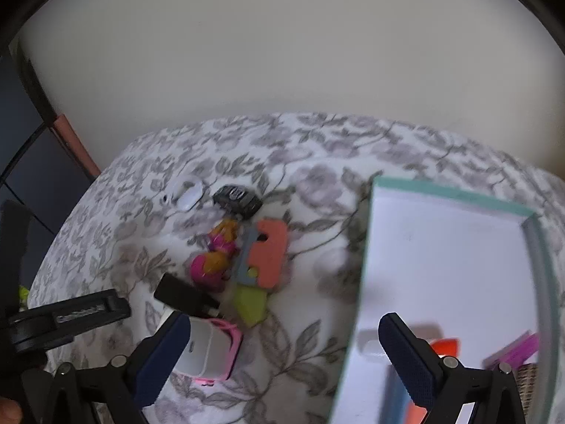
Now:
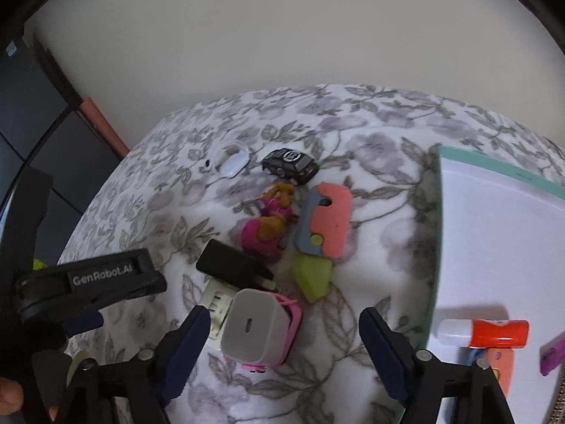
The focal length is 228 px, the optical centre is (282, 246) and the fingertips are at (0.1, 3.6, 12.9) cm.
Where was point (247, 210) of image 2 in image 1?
[199, 243]
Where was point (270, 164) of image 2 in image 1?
[220, 200]
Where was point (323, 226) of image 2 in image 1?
[259, 260]
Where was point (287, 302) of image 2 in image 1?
[228, 326]
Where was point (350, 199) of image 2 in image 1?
[286, 233]
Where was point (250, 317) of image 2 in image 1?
[193, 340]
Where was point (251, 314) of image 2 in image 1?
[193, 338]
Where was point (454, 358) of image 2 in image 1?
[384, 374]
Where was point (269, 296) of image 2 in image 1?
[206, 324]
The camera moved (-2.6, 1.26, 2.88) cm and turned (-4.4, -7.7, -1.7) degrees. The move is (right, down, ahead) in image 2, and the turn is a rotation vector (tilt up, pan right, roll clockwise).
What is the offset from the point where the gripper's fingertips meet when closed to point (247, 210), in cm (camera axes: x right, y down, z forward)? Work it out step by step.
Match in image 1: (199, 243)
Lens distortion: too large to triangulate
Estimated depth ≈ 24.5 cm
Right of the camera = (x - centre x) · depth / focal length = (247 - 282) · 24.5 / 228 = -3.8 cm
Down from the camera = (y - centre y) · depth / focal length = (210 - 246) · 24.5 / 228 = -3.9 cm
From the fingertips = (right, down, depth) - fingertips = (-3.8, -3.9, 24.5) - (0.1, 3.6, 12.9) = (-3.9, -7.5, 11.6) cm
Would the fingertips close on that exact spot? no
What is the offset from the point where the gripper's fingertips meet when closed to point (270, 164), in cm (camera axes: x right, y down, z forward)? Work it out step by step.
Match in image 1: (220, 200)
Lens distortion: too large to triangulate
Estimated depth ≈ 24.5 cm
Right of the camera ≈ -1.4 cm
Down from the camera ≈ -9.2 cm
From the fingertips = (right, down, depth) - fingertips = (-1.4, -9.2, 24.5) - (0.1, 3.6, 12.9) = (-1.5, -12.8, 11.6) cm
Would the fingertips close on that exact spot? no
